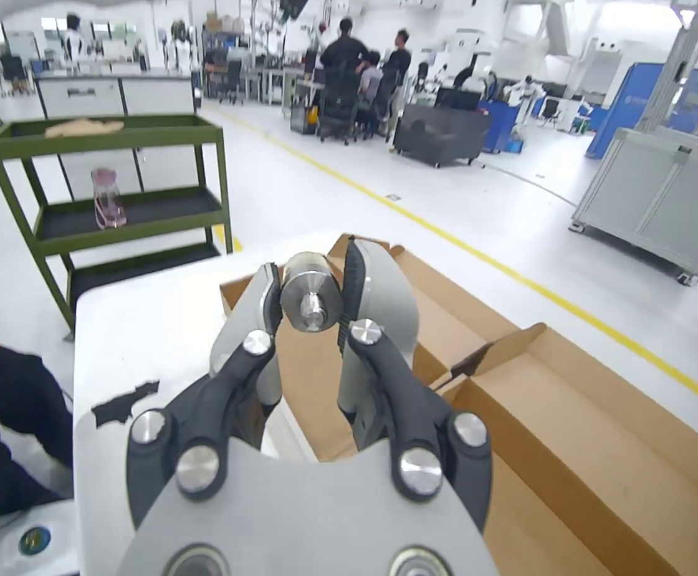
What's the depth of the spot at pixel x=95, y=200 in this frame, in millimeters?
I'd say 963 millimeters.
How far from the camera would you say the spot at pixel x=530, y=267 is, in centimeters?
182.5 centimeters.
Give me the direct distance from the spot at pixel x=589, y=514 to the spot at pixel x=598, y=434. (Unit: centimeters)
Looks like 11.8 centimeters.
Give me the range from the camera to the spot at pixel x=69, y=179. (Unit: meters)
It's about 1.330 meters away.
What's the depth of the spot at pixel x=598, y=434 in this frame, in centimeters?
Maybe 40.3 centimeters.
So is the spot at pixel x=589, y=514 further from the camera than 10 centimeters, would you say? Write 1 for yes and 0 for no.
1
